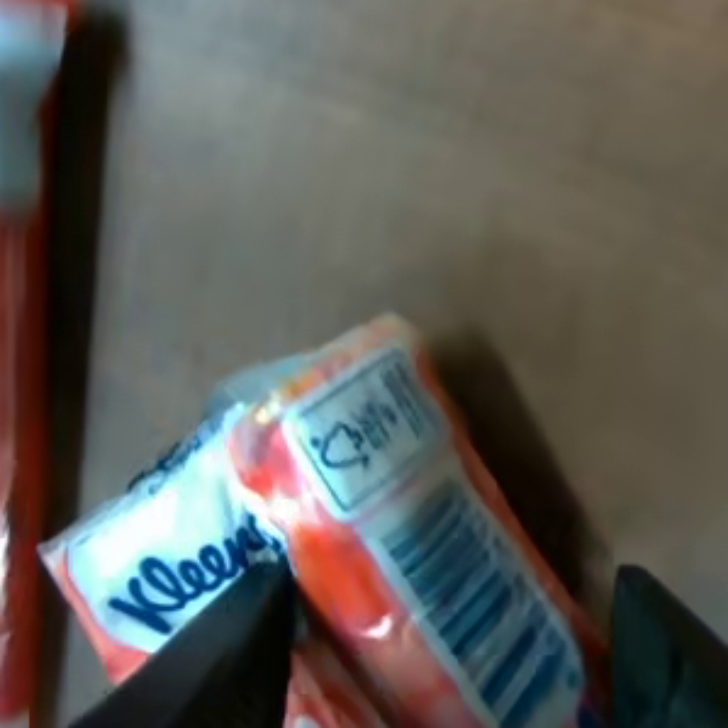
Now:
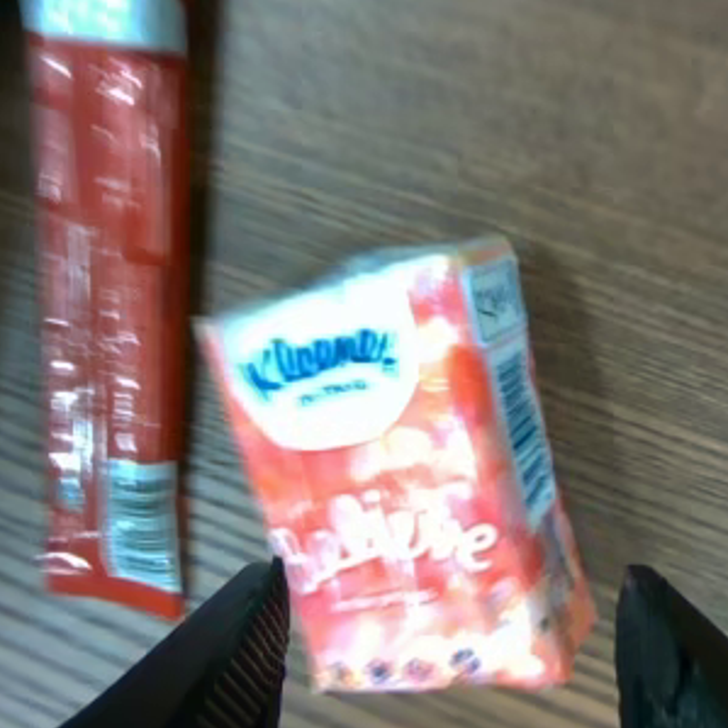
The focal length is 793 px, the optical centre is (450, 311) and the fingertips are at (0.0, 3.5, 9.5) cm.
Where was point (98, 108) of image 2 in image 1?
out of view
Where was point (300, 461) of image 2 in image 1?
out of view
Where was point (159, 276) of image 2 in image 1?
[3, 511]
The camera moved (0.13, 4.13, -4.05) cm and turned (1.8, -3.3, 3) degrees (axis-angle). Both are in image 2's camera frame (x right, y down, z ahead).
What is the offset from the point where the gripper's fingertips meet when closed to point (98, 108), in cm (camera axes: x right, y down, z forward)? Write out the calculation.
In image 1: out of view, so can't triangulate
Depth ≈ 14.7 cm
Right of the camera = (x - centre x) * depth / focal length = (98 - 450) * 14.7 / 793 = -6.5 cm
Down from the camera = (y - centre y) * depth / focal length = (108 - 311) * 14.7 / 793 = -3.8 cm
Offset = (right, down, depth) - fingertips = (-6.5, -3.8, 14.7) - (0.0, 3.5, 9.5) = (-6.5, -7.3, 5.2) cm
Between the fingers? no
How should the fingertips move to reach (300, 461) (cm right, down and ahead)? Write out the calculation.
In image 1: out of view, so can't triangulate
Depth ≈ 12.5 cm
Right of the camera = (x - centre x) * depth / focal length = (300 - 450) * 12.5 / 793 = -2.4 cm
Down from the camera = (y - centre y) * depth / focal length = (461 - 311) * 12.5 / 793 = 2.4 cm
Offset = (right, down, depth) - fingertips = (-2.4, 2.4, 12.5) - (0.0, 3.5, 9.5) = (-2.4, -1.1, 3.0) cm
Between the fingers? no
